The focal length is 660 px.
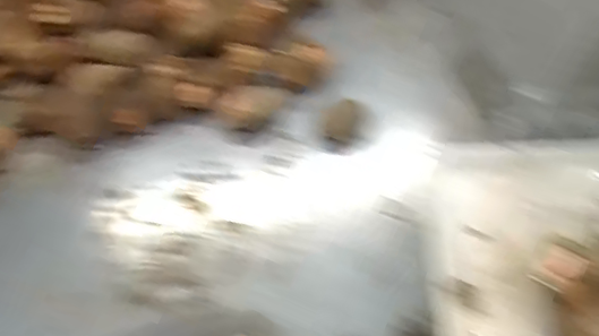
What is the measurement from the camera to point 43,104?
640 mm

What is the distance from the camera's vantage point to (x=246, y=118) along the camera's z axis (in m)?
0.67

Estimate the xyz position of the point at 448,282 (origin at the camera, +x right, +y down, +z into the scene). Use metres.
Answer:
(0.100, 0.077, 0.433)

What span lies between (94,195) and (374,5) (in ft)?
1.35

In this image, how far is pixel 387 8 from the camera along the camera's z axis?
2.673ft

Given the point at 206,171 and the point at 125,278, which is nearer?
the point at 125,278

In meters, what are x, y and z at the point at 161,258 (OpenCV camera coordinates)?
(-0.123, 0.081, 0.590)

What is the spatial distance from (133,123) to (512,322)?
403 mm

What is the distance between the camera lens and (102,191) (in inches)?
24.26

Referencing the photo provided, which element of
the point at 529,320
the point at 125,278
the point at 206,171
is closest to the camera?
the point at 529,320

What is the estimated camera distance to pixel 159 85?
64.9 cm

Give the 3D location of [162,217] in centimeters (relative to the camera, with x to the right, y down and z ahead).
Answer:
(-12.6, 4.7, 61.0)

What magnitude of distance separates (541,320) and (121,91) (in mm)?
424

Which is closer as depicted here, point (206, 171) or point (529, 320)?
point (529, 320)

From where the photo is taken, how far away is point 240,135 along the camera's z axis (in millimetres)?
680

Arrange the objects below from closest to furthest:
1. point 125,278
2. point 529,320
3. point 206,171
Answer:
point 529,320 → point 125,278 → point 206,171

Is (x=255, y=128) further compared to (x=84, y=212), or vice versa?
(x=255, y=128)

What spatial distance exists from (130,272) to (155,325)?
0.05 m

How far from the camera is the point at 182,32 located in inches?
27.17

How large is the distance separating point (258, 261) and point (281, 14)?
28.5cm

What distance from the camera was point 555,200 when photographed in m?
0.48

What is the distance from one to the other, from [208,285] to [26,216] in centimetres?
18.0

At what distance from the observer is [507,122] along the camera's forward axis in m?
0.64
